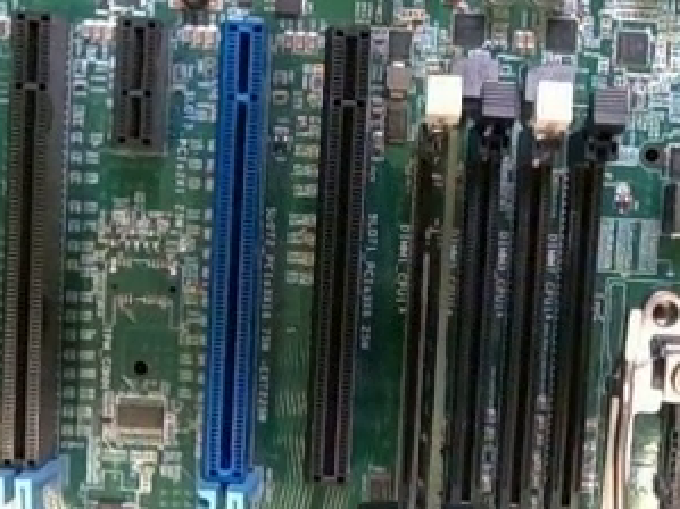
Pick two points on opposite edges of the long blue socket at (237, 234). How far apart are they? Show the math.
Physical size ≈ 9.0 cm
Edge pixels: (227, 490), (247, 17)
Apparent size = √((247 − 227)² + (490 − 17)²) = 473 px
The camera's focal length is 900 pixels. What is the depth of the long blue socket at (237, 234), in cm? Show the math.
Distance from the camera = focal length × physical size ÷ apparent size = 900 × 9.0 ÷ 473 = 17.1 cm
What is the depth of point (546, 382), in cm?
18.3
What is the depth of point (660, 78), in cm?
18.0
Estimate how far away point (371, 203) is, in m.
0.181
